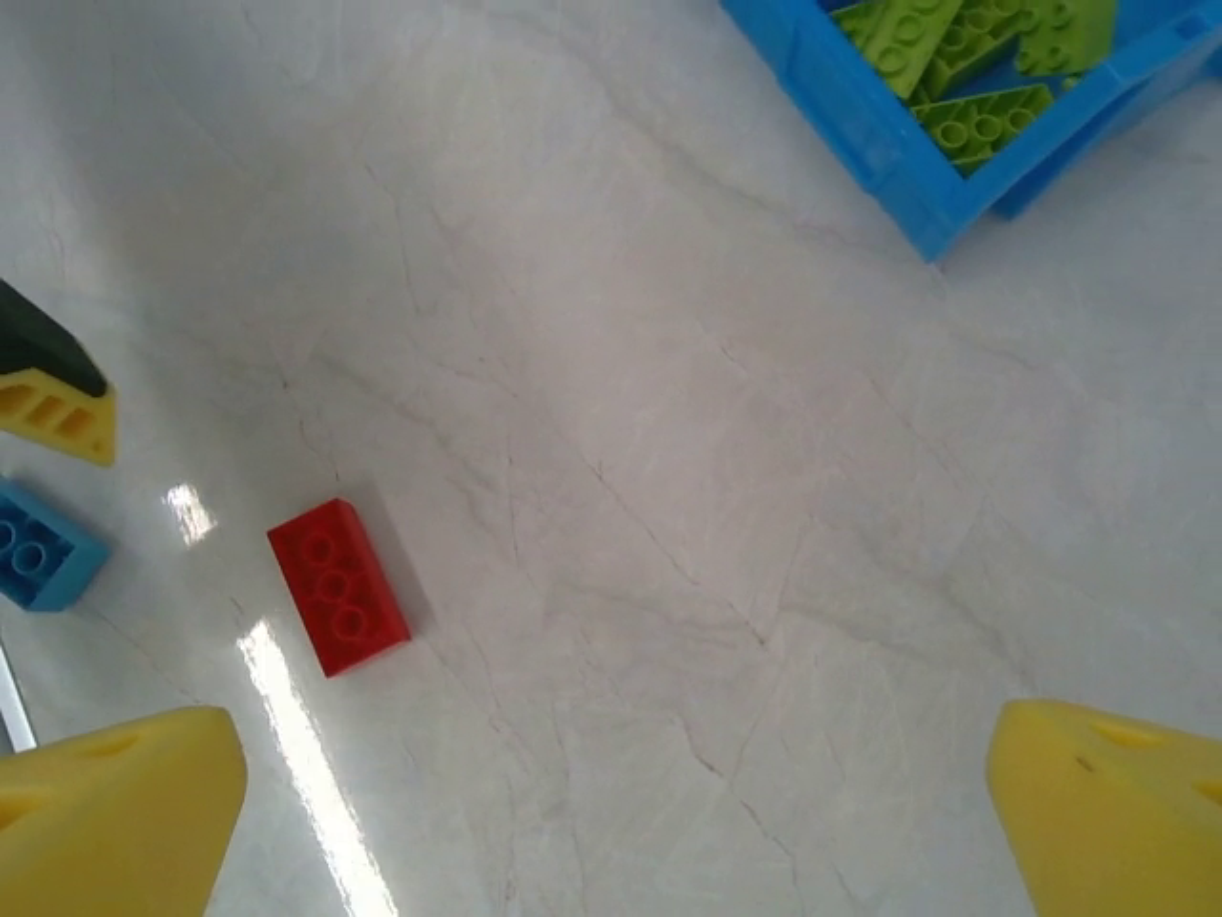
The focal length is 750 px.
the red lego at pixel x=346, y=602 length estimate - 63 mm
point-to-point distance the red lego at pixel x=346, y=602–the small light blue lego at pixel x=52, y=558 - 123 mm
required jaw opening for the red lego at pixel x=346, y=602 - 35 mm
